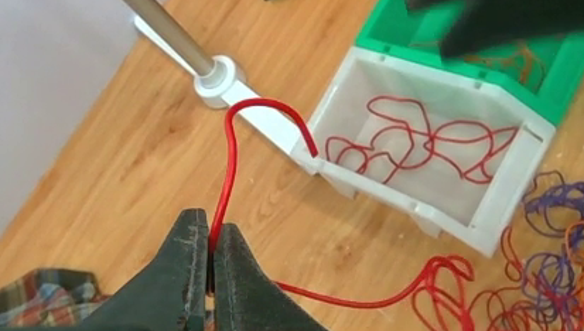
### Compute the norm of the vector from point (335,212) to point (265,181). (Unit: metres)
0.090 metres

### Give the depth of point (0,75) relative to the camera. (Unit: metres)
0.700 metres

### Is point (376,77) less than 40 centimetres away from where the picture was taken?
no

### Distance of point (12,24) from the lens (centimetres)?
68.4 centimetres

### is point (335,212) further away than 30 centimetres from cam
yes

